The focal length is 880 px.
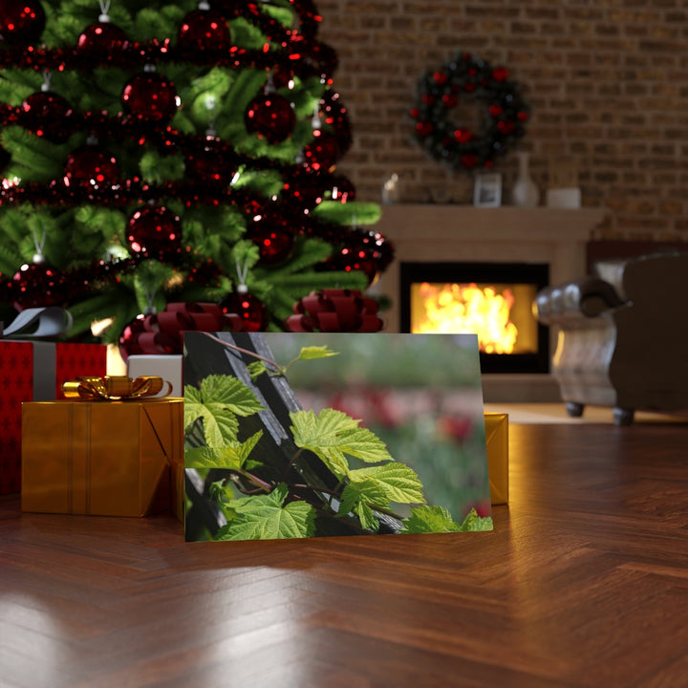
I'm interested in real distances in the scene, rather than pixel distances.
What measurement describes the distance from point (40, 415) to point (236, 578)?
2.08 feet

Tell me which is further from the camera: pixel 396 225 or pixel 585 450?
pixel 396 225

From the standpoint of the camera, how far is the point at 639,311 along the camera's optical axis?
3.96 meters

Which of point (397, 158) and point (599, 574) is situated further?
point (397, 158)

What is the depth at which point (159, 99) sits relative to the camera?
7.97ft

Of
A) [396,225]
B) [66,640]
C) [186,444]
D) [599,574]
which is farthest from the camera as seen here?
[396,225]

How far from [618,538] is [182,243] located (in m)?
1.64

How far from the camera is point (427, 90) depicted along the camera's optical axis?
6059mm

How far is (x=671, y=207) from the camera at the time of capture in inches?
251

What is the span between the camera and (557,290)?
4324mm

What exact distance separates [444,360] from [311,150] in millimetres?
1563

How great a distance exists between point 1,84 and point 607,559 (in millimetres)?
2155

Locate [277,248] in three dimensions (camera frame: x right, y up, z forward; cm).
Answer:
(-20, 28, 263)

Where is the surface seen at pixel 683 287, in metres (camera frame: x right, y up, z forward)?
(1.55, 0.26, 4.02)

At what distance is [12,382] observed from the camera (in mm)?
1771

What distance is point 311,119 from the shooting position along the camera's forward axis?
3100mm

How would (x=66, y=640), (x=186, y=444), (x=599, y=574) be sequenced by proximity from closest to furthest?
(x=66, y=640) < (x=599, y=574) < (x=186, y=444)

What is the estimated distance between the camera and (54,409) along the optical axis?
1.52m

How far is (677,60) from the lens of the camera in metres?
6.39

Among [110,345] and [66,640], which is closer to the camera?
[66,640]

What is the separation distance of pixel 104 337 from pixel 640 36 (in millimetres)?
5223

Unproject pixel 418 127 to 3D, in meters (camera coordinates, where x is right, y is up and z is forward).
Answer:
(0.51, 1.49, 6.06)

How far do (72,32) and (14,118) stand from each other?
351mm
